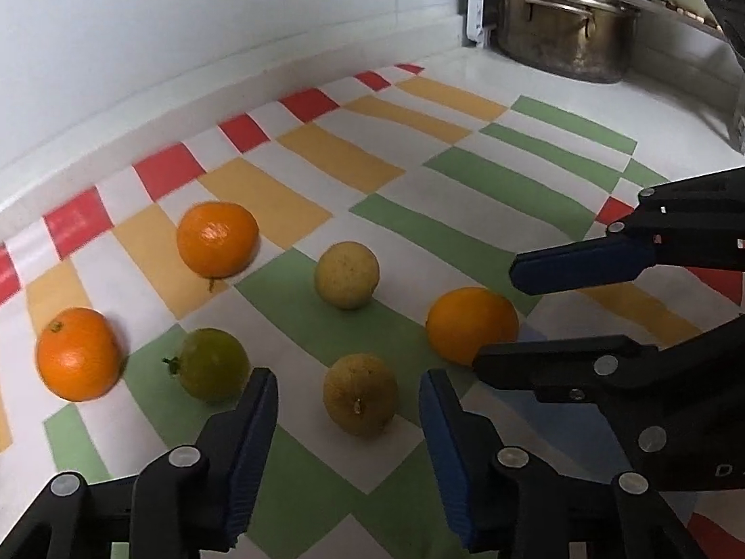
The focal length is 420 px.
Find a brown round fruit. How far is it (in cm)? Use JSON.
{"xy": [358, 386], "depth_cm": 13.0}
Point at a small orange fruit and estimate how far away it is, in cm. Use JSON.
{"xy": [80, 359], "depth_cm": 13.9}
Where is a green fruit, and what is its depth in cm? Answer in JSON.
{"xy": [211, 365], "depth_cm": 14.2}
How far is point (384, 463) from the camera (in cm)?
13.2
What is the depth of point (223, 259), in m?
0.186
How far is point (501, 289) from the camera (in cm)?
18.5
